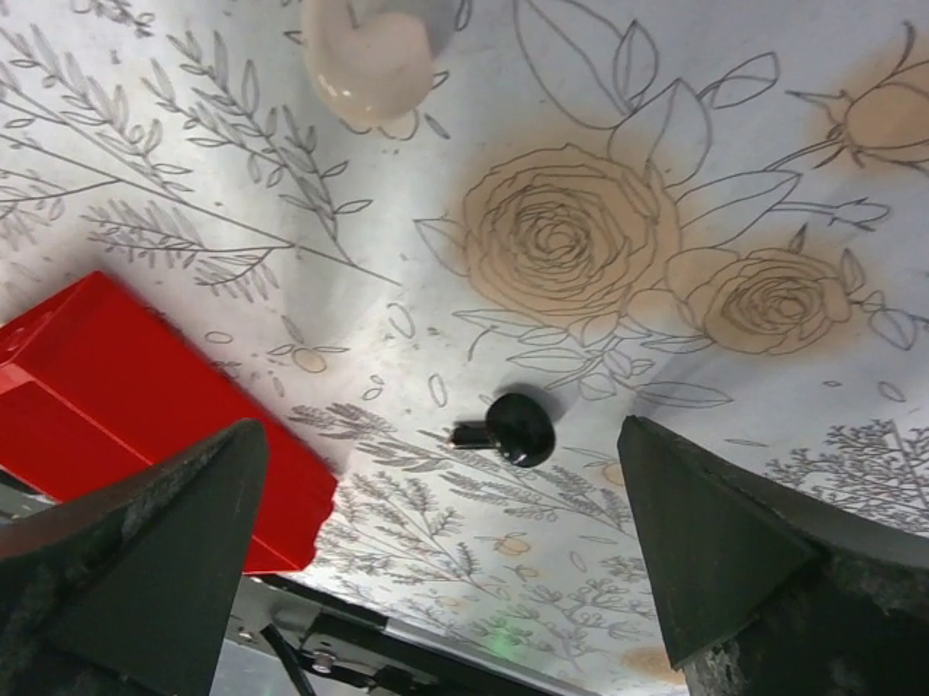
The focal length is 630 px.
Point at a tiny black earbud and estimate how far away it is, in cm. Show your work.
Position in the image: (514, 431)
Edge pixels: (499, 452), (517, 393)
Size in pixels = √((517 − 499)² + (452 − 393)²) = 62 px
Physical size ≈ 1.5 cm
Distance from the camera = focal length × physical size / size in pixels = 630 × 1.5 / 62 = 15.2 cm
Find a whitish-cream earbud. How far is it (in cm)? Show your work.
Position in the image: (369, 61)
Edge pixels: (307, 63), (431, 63)
Size in pixels = 431 − 307 = 124 px
Physical size ≈ 1.8 cm
Distance from the camera = focal length × physical size / size in pixels = 630 × 1.8 / 124 = 9.1 cm
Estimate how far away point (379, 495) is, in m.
0.211
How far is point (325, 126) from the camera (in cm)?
11.3
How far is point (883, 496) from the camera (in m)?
0.150
